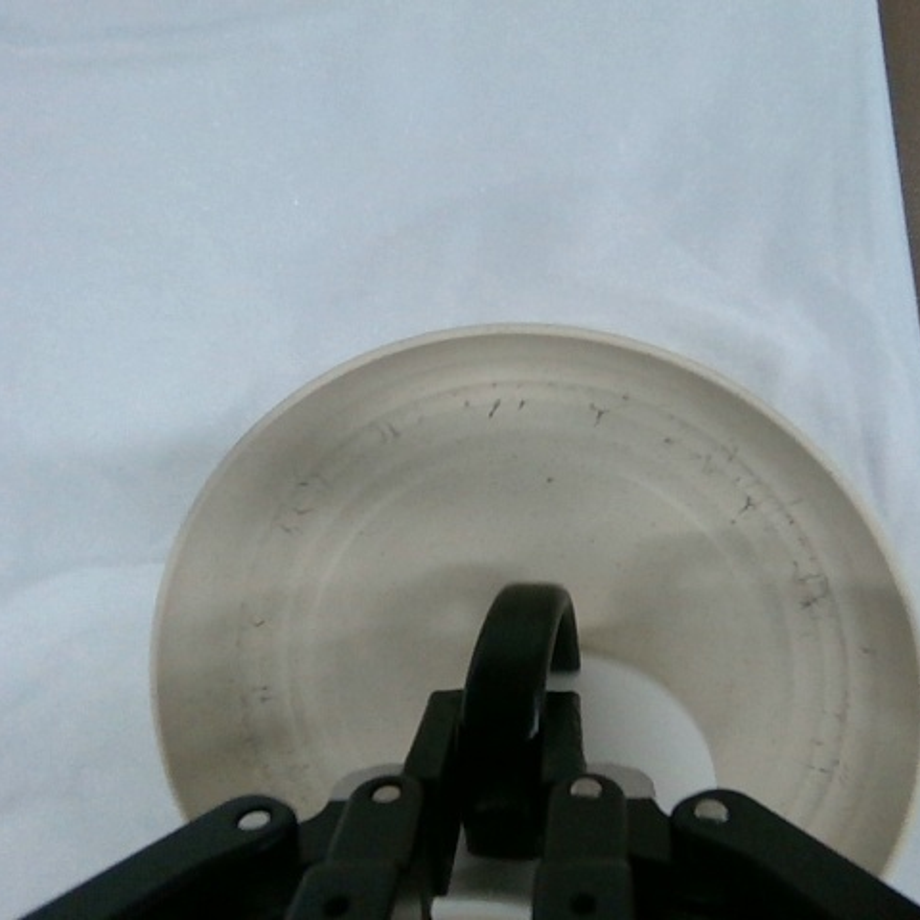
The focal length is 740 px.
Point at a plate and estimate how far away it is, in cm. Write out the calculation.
Location: (457, 464)
Edges: (172, 555), (911, 614)
Size in pixels = √((911 − 172)² + (614 − 555)²) = 741 px
True size ≈ 21.9 cm
Depth = focal length × true size ÷ size in pixels = 740 × 21.9 ÷ 741 = 21.9 cm
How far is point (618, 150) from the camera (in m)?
0.21
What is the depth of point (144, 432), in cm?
23.9
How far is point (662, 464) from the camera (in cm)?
21.8
